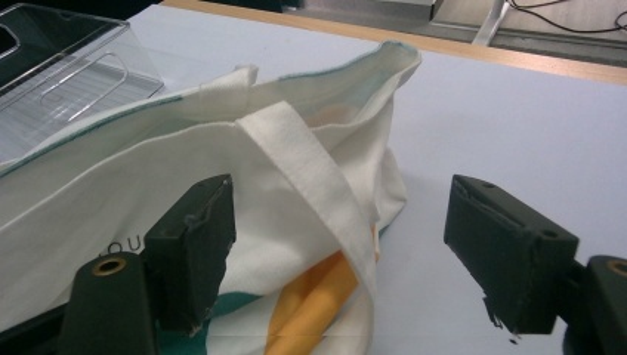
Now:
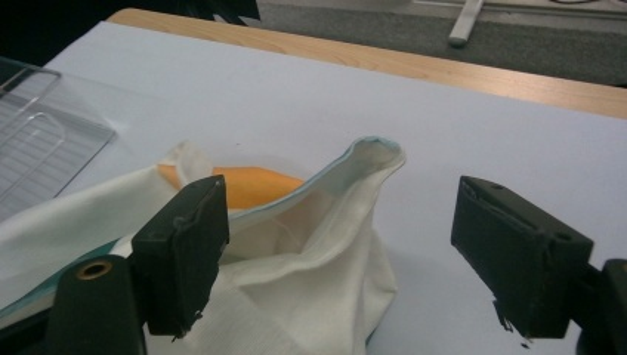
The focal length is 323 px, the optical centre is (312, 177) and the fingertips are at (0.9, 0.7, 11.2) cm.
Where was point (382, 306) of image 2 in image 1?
[394, 210]
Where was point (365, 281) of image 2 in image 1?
[379, 191]
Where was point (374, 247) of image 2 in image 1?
[389, 162]
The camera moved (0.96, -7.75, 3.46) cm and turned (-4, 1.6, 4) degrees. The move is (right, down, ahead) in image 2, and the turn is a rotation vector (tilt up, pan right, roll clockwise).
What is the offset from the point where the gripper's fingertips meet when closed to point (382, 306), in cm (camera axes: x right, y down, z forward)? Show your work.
Same point in image 1: (394, 210)
Lens distortion: small
With the camera's turn undone = (394, 210) rotated by (4, -1.6, -4) degrees = (385, 182)
Disparity in y = 182 - 306 = -124 px
Pixels from centre = 182 - 177 = 5 px
Depth = (focal length * move down - pixels from centre * move ahead) / disparity = (323 * (-7.75) - 5 * 3.46) / (-124) = (-2503.25 - 17.3) / (-124) = -2520.55 / (-124) = 20.3 cm
Right of the camera = (x - centre x) * depth / focal length = (382 - 312) * 20.3 / 323 = 4.4 cm
Down from the camera = (y - centre y) * depth / focal length = (306 - 177) * 20.3 / 323 = 8.1 cm
Offset = (right, down, depth) - fingertips = (4.4, 8.1, 20.3) - (0.9, 0.7, 11.2) = (3.5, 7.4, 9.1) cm
Would closing now pinch that exact spot? no
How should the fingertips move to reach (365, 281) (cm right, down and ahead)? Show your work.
Same point in image 1: (379, 191)
Lens distortion: small
With the camera's turn undone = (379, 191) rotated by (4, -1.6, -4) degrees = (370, 164)
Disparity in y = 164 - 281 = -117 px
Pixels from centre = 164 - 177 = -13 px
Depth = (focal length * move down - pixels from centre * move ahead) / disparity = (323 * (-7.75) - (-13) * 3.46) / (-117) = (-2503.25 - (-44.98)) / (-117) = -2458.27 / (-117) = 21.0 cm
Right of the camera = (x - centre x) * depth / focal length = (365 - 312) * 21.0 / 323 = 3.4 cm
Down from the camera = (y - centre y) * depth / focal length = (281 - 177) * 21.0 / 323 = 6.8 cm
Offset = (right, down, depth) - fingertips = (3.4, 6.8, 21.0) - (0.9, 0.7, 11.2) = (2.5, 6.1, 9.8) cm
Would closing now pinch that exact spot? no
